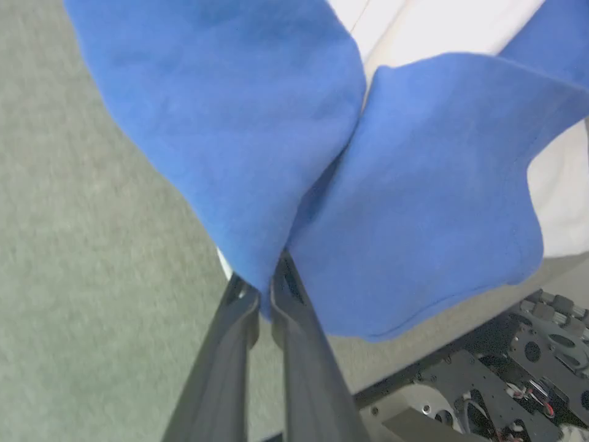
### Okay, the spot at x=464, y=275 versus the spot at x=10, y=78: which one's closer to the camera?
spot at x=10, y=78

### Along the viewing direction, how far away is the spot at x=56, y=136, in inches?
4.2

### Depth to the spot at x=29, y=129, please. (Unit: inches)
4.1

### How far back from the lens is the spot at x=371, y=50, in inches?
5.3

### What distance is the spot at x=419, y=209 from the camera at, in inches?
6.0

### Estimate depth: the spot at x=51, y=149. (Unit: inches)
4.2

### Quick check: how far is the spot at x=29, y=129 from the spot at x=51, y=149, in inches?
0.4

